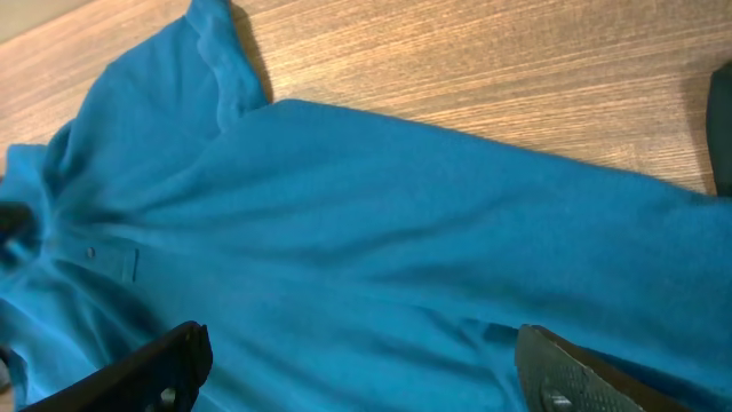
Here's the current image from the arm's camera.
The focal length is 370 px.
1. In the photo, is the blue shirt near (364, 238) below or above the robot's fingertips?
above
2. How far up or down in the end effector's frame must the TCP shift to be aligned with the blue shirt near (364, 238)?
down 3.2 inches
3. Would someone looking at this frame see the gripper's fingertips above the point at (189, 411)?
yes
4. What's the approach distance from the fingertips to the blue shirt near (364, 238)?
around 7.7 inches
